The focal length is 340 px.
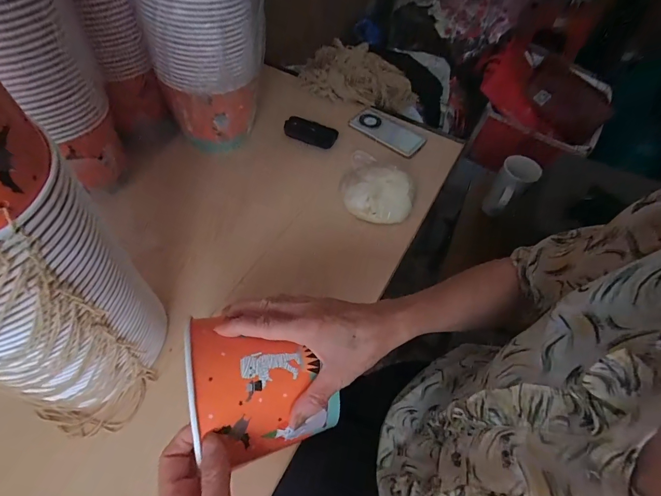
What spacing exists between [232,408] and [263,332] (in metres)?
0.07

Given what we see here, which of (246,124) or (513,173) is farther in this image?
(513,173)

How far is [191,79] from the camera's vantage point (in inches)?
21.10

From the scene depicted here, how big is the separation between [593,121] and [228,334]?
66.88 inches

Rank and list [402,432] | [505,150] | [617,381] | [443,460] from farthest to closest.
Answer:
1. [505,150]
2. [402,432]
3. [443,460]
4. [617,381]

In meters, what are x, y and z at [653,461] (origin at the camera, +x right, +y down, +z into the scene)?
(0.172, 0.114, 0.184)

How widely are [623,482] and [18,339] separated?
0.41 meters

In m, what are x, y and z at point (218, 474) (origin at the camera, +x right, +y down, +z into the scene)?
(-0.085, 0.172, 0.262)

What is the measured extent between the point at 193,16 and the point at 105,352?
0.43 m

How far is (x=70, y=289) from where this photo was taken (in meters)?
0.27

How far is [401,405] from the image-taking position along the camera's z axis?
44.7cm

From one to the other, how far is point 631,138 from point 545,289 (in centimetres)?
150.2

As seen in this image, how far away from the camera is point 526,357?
0.956 ft

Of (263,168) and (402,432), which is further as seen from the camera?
(263,168)

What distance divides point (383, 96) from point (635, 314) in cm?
71.8

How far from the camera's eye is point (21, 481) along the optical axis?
399 mm

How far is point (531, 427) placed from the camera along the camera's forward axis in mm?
252

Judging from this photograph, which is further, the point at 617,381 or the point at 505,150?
the point at 505,150

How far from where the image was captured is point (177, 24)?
1.543 ft

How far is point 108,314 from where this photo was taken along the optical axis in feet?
1.09

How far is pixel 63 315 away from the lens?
279 mm

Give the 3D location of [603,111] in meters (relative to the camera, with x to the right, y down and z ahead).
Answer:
(1.109, -0.553, 1.400)

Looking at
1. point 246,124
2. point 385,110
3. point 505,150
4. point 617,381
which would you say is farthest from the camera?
point 505,150
